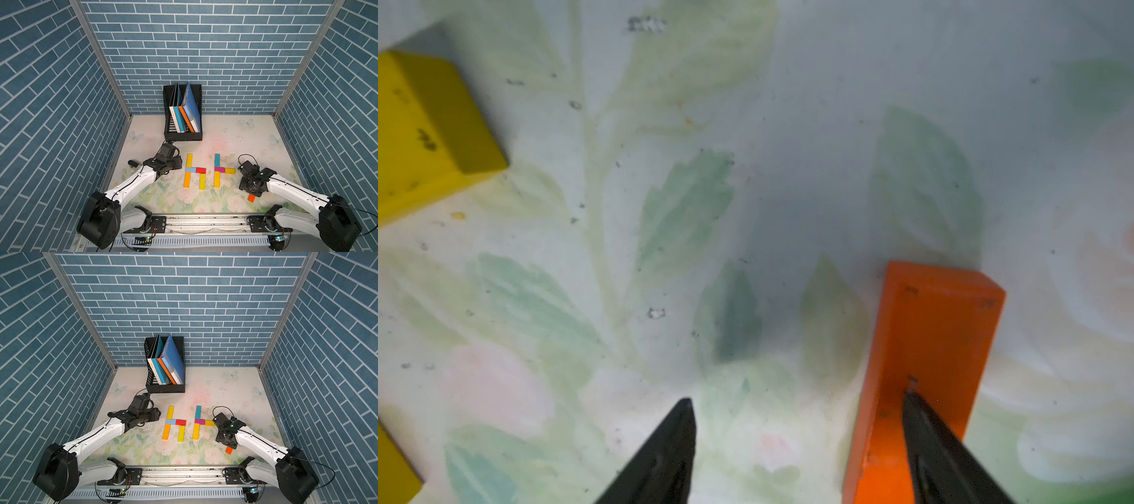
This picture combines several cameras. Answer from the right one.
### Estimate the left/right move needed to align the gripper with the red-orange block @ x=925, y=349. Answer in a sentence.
Lining my fingers up with the red-orange block @ x=925, y=349 takes a sideways move of 3.7 centimetres to the right.

